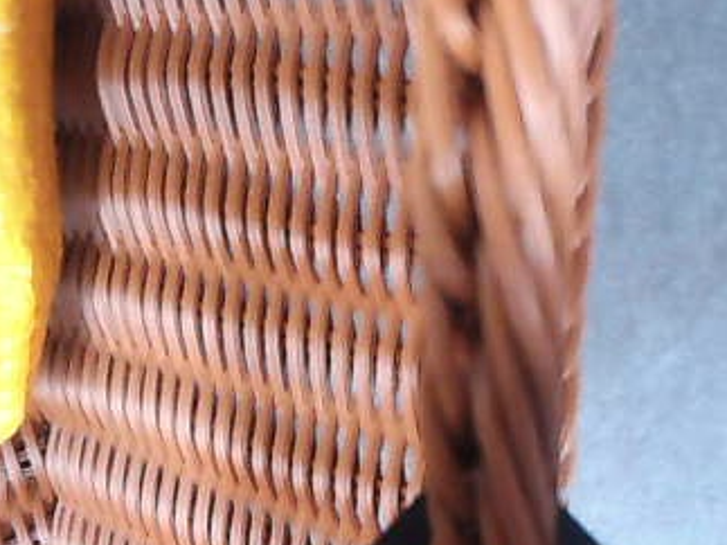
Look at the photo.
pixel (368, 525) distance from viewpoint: 18.2 cm
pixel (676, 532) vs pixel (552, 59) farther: Pixel (676, 532)
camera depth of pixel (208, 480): 21.1 cm
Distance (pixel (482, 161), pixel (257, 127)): 10.3 cm
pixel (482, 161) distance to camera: 9.4 cm
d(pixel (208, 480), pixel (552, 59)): 14.4 cm
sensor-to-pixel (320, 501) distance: 19.0 cm
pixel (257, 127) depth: 19.1 cm
